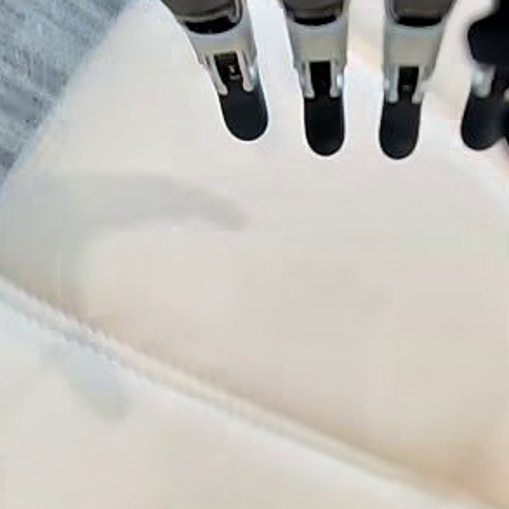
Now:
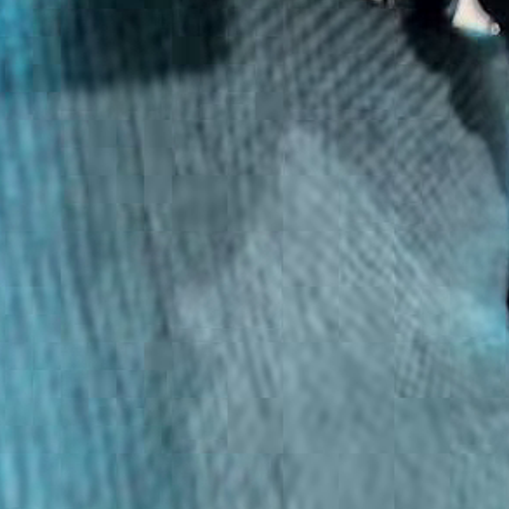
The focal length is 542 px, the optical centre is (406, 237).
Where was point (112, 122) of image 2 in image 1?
out of view
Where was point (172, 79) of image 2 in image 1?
out of view
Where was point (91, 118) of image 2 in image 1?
out of view
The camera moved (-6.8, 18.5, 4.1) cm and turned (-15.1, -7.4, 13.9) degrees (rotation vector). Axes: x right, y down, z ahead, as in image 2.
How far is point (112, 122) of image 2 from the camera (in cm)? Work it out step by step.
Match in image 1: out of view, so can't triangulate
Estimated depth ≈ 7.4 cm
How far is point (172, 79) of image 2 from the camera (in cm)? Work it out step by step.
Match in image 1: out of view, so can't triangulate
Estimated depth ≈ 7.8 cm
